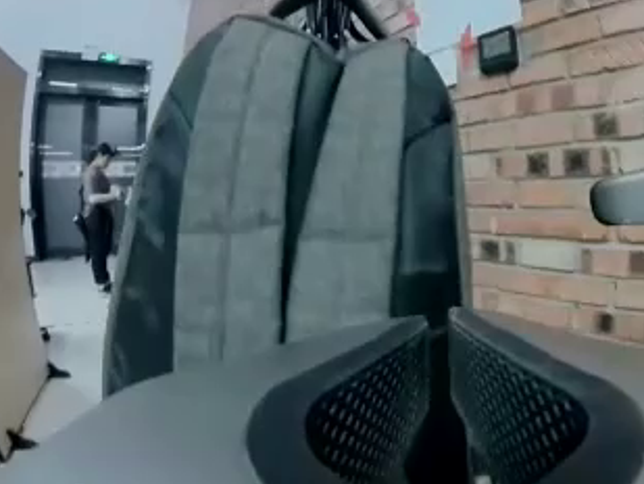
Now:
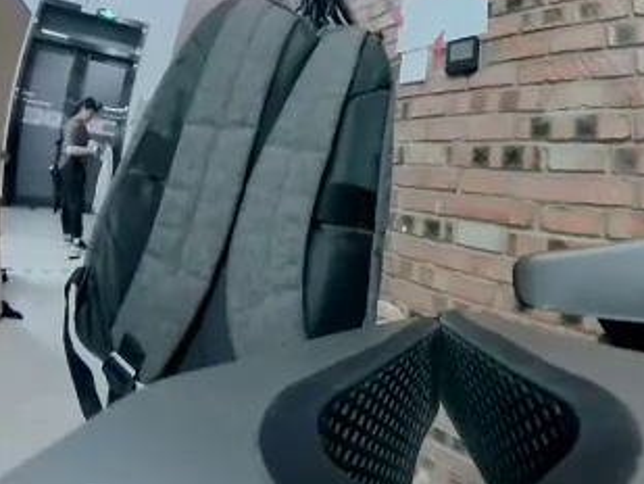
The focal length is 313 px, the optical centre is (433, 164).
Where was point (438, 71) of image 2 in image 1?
[472, 72]
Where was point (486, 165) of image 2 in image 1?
[546, 174]
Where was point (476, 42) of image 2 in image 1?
[512, 33]
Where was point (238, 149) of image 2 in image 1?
[266, 260]
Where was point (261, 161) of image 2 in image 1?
[302, 268]
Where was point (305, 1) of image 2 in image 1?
[312, 15]
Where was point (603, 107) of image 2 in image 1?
out of view
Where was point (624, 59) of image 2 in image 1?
out of view
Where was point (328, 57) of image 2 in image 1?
[363, 90]
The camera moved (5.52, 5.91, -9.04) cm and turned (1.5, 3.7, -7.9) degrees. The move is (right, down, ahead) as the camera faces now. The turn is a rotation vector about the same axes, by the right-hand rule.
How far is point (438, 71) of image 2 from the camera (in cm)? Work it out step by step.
Match in image 1: (472, 72)
Lens distortion: small
Without the rotation = (472, 72) rotated by (-1.5, -3.7, 7.9) degrees = (463, 86)
Shift in x = 463 - 438 = 25 px
Pixels from centre = 463 - 433 = 30 px
Depth = (focal length × move right - pixels from centre × move ahead) / shift = (313 × 5.52 - 30 × (-9.04)) / 25 = (1727.76 - (-271.2)) / 25 = 1998.96 / 25 = 80.0 cm
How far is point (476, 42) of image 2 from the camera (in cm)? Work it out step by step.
Match in image 1: (512, 33)
Lens distortion: too large to triangulate
Estimated depth ≈ 72.4 cm
